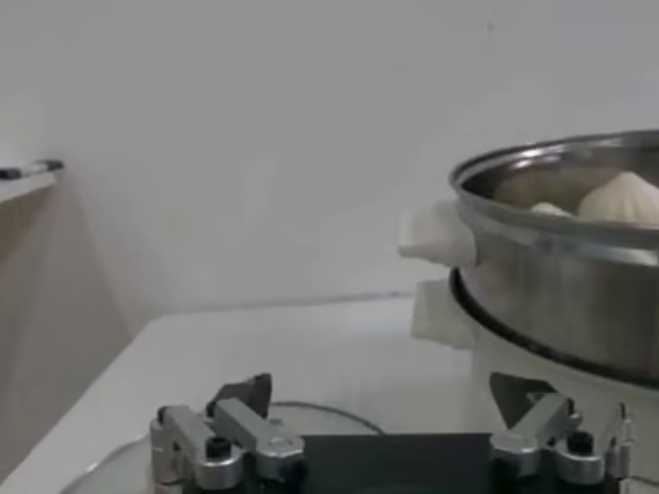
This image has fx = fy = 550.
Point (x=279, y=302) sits 76.3 cm from the camera.
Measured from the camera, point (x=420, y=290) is 39.4 cm away.
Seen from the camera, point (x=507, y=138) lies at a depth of 65.9 cm.
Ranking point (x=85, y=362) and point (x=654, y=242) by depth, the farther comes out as point (x=85, y=362).
